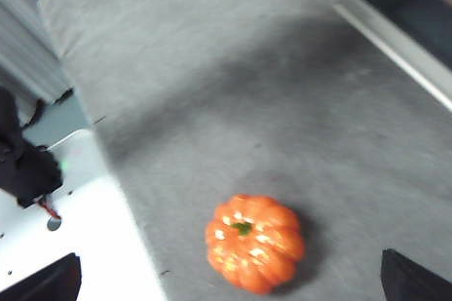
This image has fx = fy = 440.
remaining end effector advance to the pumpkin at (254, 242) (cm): 21
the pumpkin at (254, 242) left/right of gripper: right
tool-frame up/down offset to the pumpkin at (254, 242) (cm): down by 12
